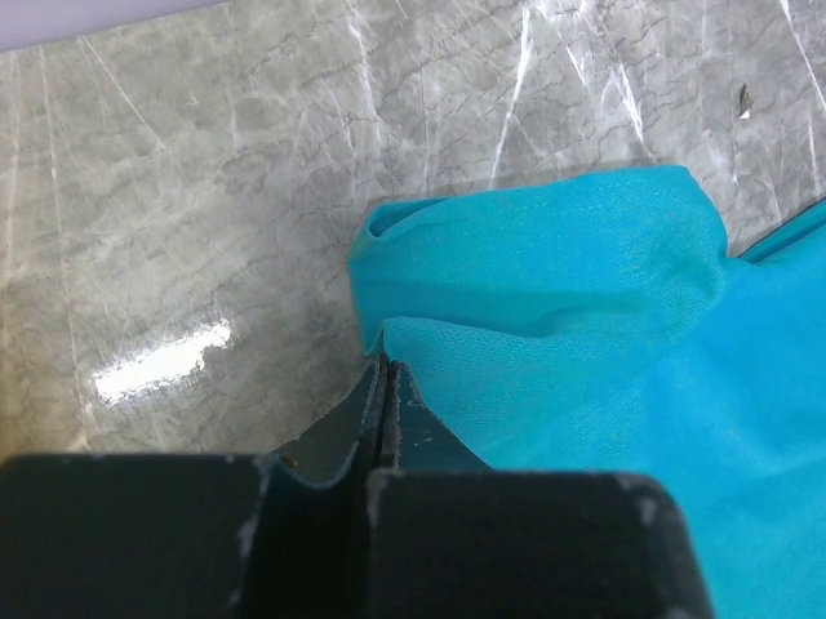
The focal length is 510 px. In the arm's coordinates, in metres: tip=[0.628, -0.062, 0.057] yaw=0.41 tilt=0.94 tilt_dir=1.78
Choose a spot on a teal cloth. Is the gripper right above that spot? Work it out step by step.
Teal cloth: pixel (574, 321)
Spot straight below the gripper: (370, 364)
Error right in the picture ≈ 0.078 m
Error up in the picture ≈ 0.016 m
Picture right, in the arm's axes = (cos(yaw), sin(yaw)) = (cos(0.41), sin(0.41)) = (0.917, 0.399)
Picture up, in the arm's axes = (-sin(yaw), cos(yaw)) = (-0.399, 0.917)
Move = error right × picture right + error up × picture up = 0.078 × (0.917, 0.399) + 0.016 × (-0.399, 0.917) = (0.065, 0.046) m
Target = tip + move = (0.628, -0.062) + (0.065, 0.046) = (0.693, -0.016) m
Length of the move = √(0.065² + 0.046²) = 0.080 m
Lined up (within 0.02 m)? 0.080 ≥ 0.02, so no
